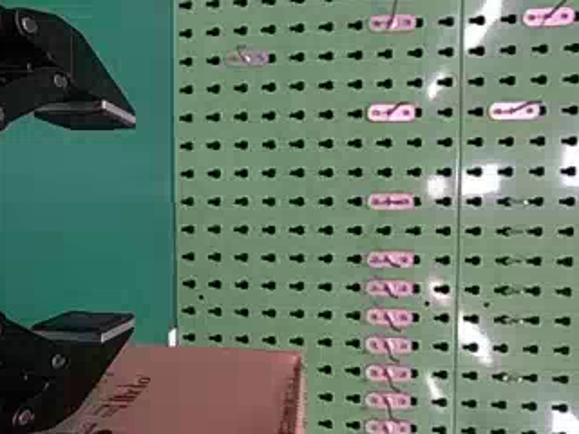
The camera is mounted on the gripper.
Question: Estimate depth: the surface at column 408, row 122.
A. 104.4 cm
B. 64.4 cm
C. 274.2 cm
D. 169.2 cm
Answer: B

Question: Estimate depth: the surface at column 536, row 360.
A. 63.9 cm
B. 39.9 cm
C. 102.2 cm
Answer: A

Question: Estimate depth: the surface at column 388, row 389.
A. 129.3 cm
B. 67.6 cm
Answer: B

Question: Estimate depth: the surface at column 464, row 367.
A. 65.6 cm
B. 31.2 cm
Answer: A

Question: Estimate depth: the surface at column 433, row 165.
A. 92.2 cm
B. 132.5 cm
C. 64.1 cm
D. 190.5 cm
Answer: C

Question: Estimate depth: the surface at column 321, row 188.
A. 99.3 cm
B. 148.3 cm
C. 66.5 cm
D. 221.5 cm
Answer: C

